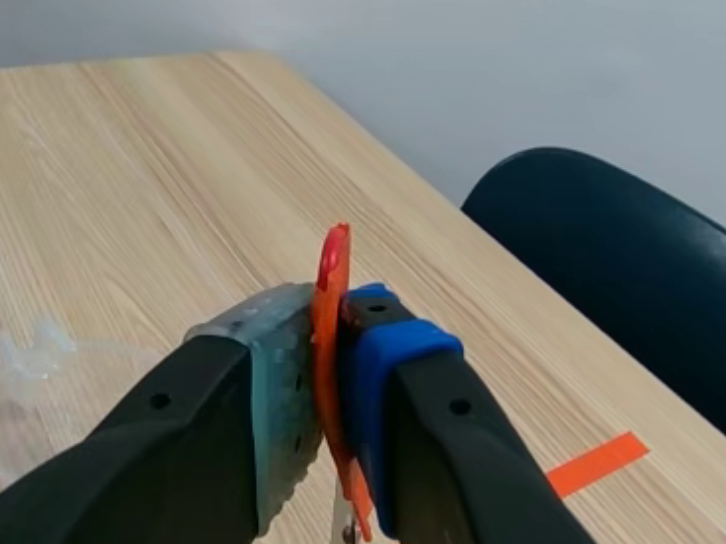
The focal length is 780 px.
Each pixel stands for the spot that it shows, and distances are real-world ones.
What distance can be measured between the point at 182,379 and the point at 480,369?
18.54 inches

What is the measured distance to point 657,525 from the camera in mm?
454

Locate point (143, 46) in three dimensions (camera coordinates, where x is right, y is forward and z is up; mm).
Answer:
(-264, 952, 272)

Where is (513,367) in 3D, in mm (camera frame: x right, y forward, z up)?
(110, 555, -69)

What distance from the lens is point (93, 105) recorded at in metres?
0.780

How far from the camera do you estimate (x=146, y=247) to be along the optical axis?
61.2 cm

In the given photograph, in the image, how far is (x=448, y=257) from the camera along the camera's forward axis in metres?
0.657

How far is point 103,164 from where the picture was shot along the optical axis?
0.696 m

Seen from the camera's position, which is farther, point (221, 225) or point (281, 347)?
point (221, 225)

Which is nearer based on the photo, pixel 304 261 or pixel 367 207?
pixel 304 261

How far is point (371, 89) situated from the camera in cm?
96.5

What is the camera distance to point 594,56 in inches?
36.19

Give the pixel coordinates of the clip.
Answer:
[332, 304]

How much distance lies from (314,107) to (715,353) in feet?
1.604

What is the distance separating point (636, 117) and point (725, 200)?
0.185 meters

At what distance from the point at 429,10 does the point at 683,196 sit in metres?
0.424

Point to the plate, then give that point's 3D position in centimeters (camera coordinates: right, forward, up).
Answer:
[34, 416], at (-19.2, 45.9, -8.5)

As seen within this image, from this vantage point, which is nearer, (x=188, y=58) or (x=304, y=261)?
(x=304, y=261)

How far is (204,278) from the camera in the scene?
58.9cm
